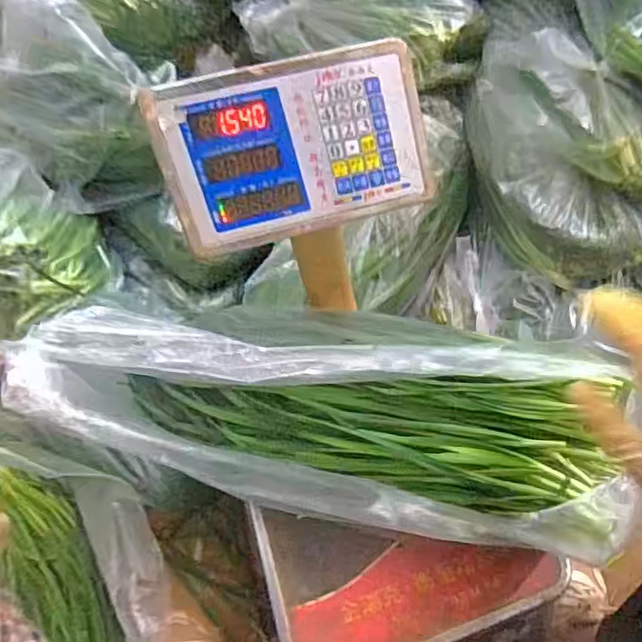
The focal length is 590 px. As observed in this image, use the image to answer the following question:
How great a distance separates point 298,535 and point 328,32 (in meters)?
0.777

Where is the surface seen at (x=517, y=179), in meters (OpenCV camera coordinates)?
(0.265, -0.186, 0.760)

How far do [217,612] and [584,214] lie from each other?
72.1 centimetres

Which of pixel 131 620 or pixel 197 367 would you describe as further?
pixel 131 620

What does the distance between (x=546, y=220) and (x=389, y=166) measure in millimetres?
278

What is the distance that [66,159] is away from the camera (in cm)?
93.4

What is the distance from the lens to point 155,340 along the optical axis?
47.2 centimetres

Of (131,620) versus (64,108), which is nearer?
(131,620)

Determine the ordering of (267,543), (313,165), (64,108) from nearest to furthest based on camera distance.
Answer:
(313,165), (267,543), (64,108)

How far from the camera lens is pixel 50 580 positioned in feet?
2.672

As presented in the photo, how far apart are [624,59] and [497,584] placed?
0.638 meters

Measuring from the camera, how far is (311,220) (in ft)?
1.929

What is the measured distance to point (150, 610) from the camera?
0.700 m

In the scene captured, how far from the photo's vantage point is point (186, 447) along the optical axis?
43.4 centimetres

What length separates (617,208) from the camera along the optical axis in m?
0.738

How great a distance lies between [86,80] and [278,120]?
1.634ft

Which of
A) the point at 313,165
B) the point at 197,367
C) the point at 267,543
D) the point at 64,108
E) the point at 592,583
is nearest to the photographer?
the point at 197,367

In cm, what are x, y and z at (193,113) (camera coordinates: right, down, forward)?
(-10.1, -17.5, 54.9)

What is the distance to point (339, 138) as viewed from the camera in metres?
0.564

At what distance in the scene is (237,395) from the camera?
632 mm

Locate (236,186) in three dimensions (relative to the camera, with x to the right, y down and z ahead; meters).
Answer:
(-0.069, -0.119, 0.572)

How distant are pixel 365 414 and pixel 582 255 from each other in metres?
0.383

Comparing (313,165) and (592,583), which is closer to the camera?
(313,165)
